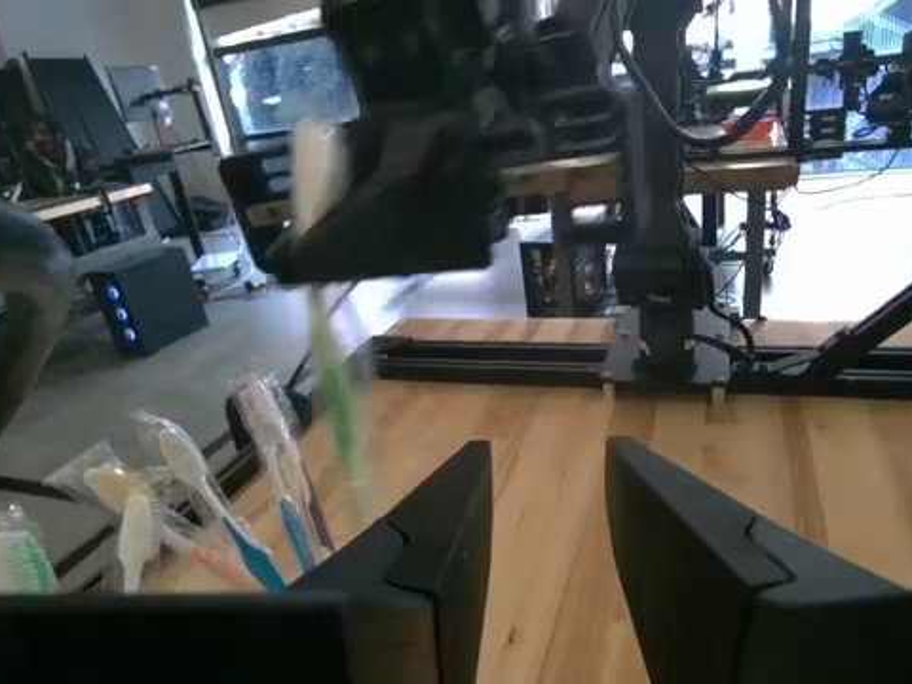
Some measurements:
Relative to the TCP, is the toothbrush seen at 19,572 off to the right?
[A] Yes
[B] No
[B]

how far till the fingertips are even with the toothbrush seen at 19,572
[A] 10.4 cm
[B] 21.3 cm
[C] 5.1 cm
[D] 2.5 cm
[A]

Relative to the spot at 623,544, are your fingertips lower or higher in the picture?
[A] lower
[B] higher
[B]

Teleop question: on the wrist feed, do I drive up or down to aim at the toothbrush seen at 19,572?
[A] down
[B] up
[A]

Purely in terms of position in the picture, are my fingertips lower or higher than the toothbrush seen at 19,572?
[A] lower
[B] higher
[B]

